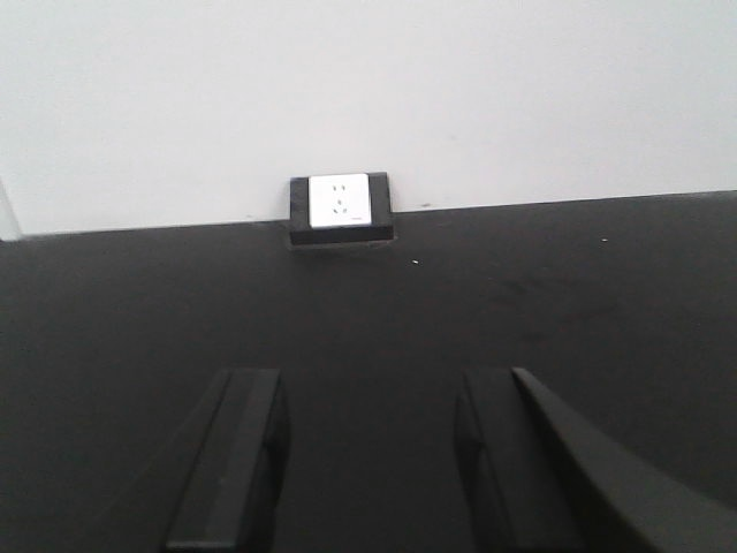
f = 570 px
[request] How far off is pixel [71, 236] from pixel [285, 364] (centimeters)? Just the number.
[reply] 47.9
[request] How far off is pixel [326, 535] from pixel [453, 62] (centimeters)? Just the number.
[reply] 59.7
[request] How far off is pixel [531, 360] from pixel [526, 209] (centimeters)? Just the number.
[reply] 34.4
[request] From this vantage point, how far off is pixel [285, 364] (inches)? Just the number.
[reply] 23.0
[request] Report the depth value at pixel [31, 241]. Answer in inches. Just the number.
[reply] 33.9
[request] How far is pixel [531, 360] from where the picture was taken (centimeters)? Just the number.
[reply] 56.8
